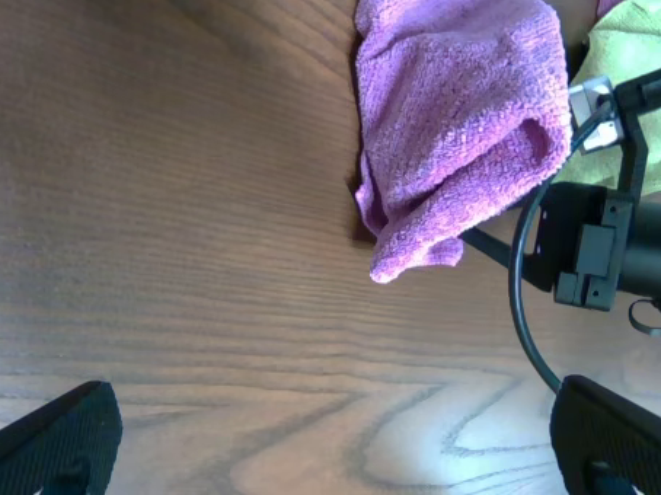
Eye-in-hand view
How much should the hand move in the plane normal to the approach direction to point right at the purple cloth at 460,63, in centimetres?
right 6.8, up 4.5
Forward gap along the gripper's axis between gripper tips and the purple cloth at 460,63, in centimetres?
18.2
